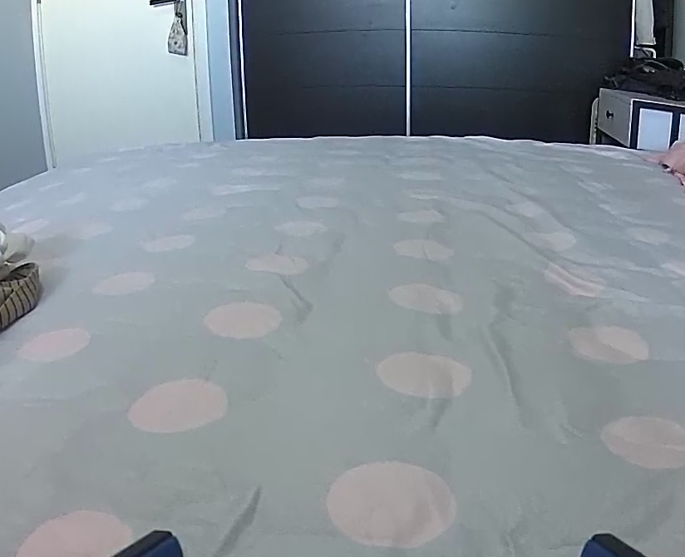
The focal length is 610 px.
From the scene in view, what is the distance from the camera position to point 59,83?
2649 millimetres

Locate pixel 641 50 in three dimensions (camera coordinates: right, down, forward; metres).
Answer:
(1.190, -0.991, 2.245)

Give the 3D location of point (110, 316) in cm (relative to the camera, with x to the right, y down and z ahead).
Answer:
(-23.0, 3.1, 59.2)

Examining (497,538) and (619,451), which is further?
(619,451)

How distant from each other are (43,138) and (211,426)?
279.2cm

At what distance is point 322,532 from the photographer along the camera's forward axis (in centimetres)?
31.4

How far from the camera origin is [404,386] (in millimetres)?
455

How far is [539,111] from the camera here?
2.420 m

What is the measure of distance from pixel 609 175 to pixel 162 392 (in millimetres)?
1069

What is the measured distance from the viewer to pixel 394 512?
0.327 meters

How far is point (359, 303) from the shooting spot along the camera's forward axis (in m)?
0.602

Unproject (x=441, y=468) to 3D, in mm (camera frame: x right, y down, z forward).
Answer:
(60, 114, 362)

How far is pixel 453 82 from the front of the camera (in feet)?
8.052

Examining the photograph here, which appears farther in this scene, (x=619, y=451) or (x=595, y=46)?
(x=595, y=46)

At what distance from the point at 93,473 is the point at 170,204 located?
27.99 inches

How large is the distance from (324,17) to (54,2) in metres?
1.281

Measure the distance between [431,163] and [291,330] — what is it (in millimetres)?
811

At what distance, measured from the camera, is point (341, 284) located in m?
0.653

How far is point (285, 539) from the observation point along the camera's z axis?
31.0 centimetres

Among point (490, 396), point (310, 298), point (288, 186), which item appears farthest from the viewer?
point (288, 186)

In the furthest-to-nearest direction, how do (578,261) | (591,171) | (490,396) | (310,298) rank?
(591,171)
(578,261)
(310,298)
(490,396)

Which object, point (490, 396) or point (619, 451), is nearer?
point (619, 451)

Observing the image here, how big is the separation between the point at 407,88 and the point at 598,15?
0.852m
